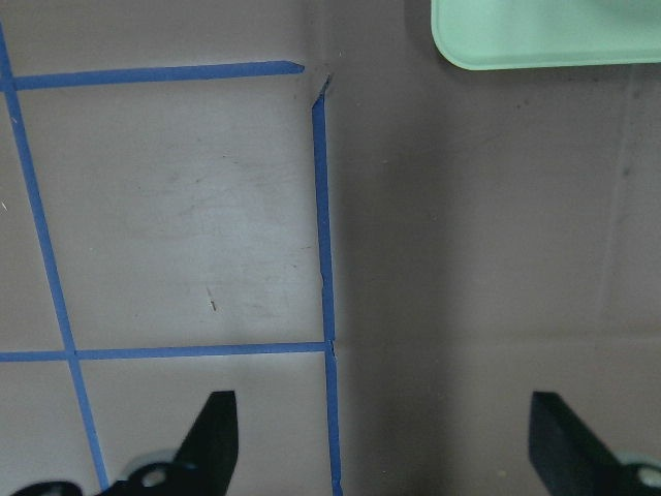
Q1. distance from camera to point (166,203)?
A1. The depth is 16 in.

Q2. Is point (571,127) at less than 24 in from the camera?
A2. Yes

Q3. Now find how far point (368,392) is from point (196,135).
A3. Close to 11 in.

